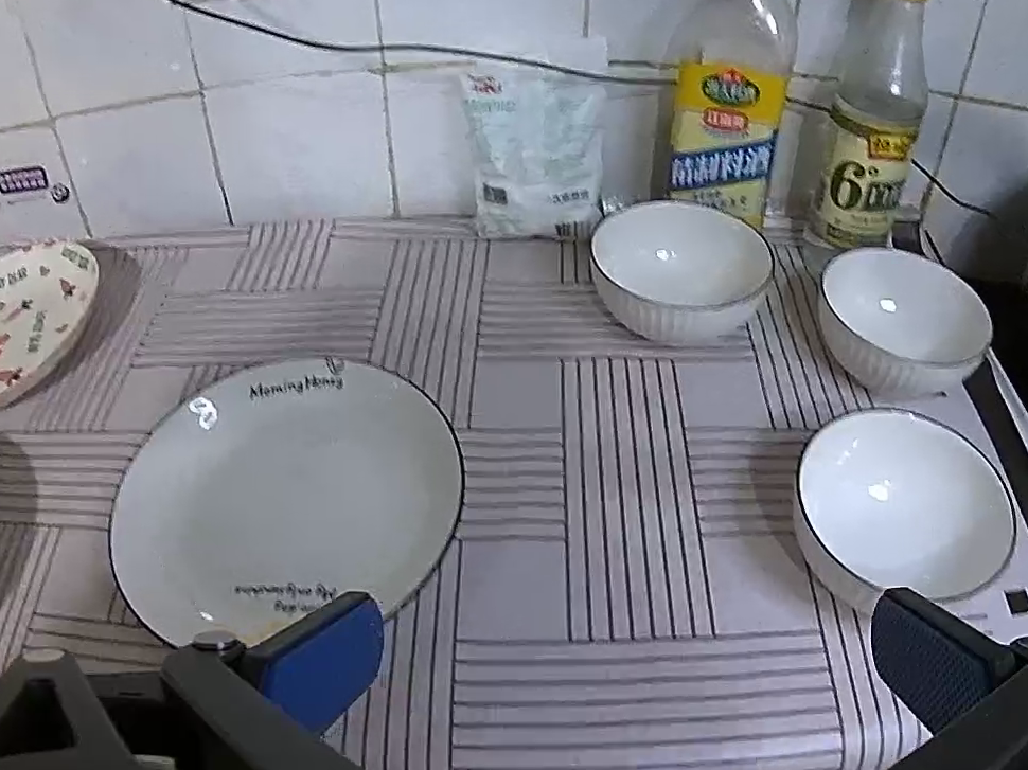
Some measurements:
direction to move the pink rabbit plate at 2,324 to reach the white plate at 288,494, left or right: right
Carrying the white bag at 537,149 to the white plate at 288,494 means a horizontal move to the left in the frame.
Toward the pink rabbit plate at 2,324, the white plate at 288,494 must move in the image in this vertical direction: up.
